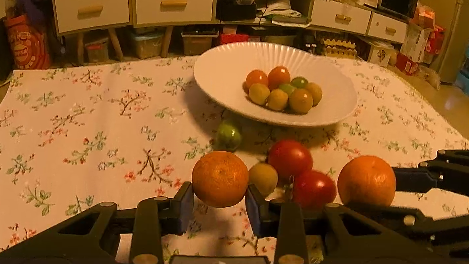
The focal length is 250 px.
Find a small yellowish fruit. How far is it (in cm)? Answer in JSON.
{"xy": [263, 179], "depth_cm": 19.8}
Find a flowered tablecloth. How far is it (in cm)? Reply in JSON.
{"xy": [71, 134], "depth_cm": 23.9}
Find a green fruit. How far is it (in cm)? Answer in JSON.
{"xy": [229, 135], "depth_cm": 23.5}
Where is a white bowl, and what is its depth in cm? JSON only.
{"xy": [223, 71], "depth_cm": 32.6}
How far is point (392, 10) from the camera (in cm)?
119.7
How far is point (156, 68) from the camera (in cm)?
36.4
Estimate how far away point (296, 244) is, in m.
0.067
